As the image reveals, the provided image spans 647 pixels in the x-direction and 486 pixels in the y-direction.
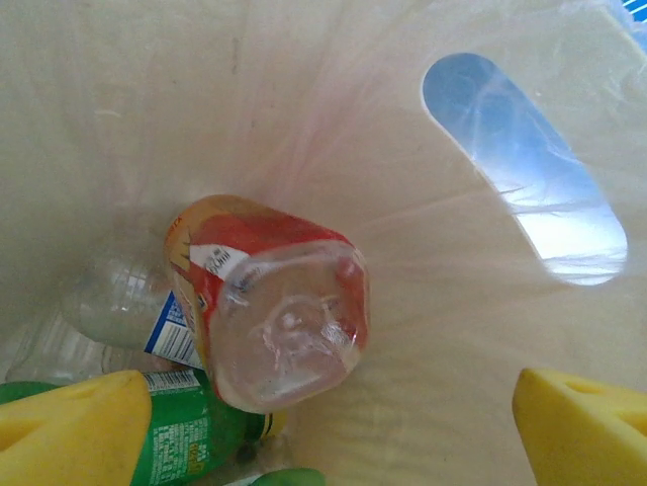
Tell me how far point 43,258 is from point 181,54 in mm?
144

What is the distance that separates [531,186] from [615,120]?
3.0cm

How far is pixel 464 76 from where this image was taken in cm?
12.6

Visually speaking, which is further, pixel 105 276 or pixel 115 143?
pixel 105 276

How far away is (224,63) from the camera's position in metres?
0.141

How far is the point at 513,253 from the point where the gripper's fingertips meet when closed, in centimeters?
8.7

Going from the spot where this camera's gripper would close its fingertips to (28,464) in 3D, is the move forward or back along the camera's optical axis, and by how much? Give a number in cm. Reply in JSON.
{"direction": "back", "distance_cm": 3.4}

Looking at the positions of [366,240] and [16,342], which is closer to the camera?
[366,240]

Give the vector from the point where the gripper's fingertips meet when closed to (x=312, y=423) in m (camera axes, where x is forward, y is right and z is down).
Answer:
(0.164, -0.009, 0.083)

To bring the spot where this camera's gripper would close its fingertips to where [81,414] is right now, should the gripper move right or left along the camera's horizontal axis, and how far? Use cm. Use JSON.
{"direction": "left", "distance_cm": 4.5}

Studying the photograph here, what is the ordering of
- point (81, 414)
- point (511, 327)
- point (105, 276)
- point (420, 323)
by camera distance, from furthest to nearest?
1. point (105, 276)
2. point (420, 323)
3. point (511, 327)
4. point (81, 414)

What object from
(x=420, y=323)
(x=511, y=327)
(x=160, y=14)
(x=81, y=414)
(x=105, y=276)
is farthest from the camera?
(x=105, y=276)

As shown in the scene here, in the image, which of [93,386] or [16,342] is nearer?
[93,386]

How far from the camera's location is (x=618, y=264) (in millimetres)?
115

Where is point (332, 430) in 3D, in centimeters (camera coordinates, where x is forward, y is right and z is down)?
(25.0, 0.5, 11.9)

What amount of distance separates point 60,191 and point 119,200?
0.030 m

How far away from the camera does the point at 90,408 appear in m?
0.073

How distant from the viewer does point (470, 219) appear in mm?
149

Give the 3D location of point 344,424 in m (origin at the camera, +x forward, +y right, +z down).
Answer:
(0.244, 0.012, 0.112)

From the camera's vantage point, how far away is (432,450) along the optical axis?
18.7cm

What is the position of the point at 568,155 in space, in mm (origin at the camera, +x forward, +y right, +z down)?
(118, 73, -26)

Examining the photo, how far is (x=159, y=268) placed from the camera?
0.217 meters

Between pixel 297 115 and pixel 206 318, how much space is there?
3.36 inches

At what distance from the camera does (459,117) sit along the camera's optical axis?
0.136 metres

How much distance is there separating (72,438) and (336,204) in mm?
140

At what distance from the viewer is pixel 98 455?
0.247 ft

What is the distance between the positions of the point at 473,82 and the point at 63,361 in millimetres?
269
